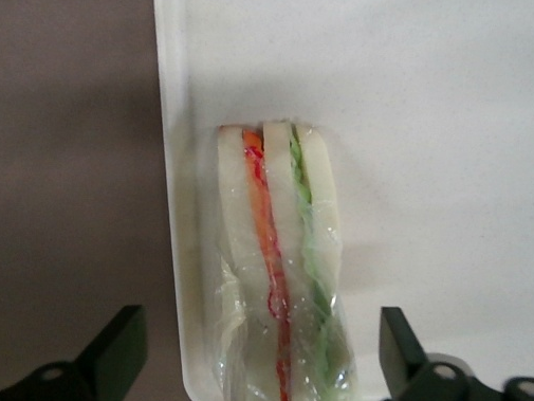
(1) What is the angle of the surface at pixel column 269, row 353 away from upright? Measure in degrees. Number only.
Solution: 48
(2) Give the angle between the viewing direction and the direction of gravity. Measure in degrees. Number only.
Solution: 22
